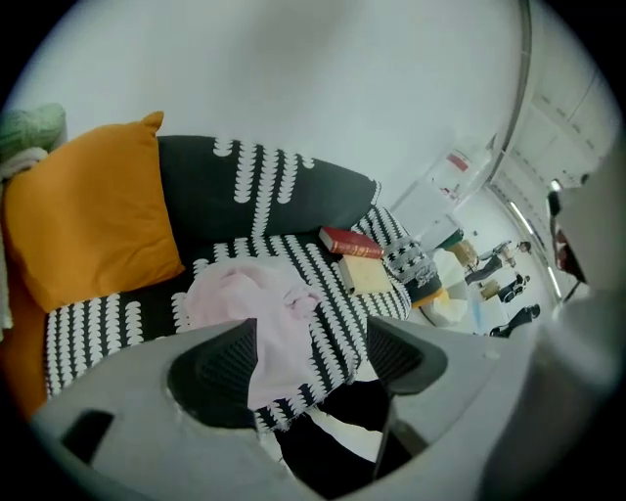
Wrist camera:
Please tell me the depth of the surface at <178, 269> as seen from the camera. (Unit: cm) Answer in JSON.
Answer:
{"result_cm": 32.1}
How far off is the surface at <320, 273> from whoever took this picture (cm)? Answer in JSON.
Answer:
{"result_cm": 52.9}
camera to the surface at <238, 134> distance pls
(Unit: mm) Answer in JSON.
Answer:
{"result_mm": 317}
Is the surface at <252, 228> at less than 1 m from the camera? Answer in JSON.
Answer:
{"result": true}
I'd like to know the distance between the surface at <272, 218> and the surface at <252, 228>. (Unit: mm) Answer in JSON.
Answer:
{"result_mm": 75}
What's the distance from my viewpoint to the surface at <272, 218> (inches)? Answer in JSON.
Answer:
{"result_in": 19.6}
